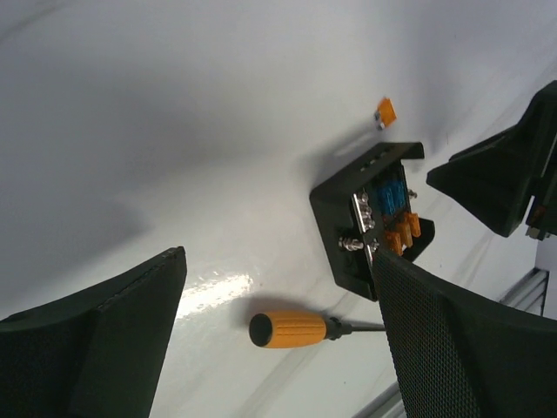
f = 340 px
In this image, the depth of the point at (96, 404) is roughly 0.081 m.
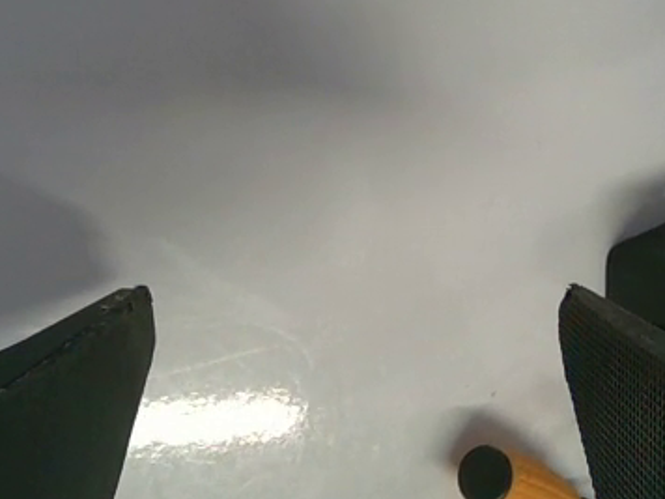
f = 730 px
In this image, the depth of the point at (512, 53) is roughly 0.205 m.
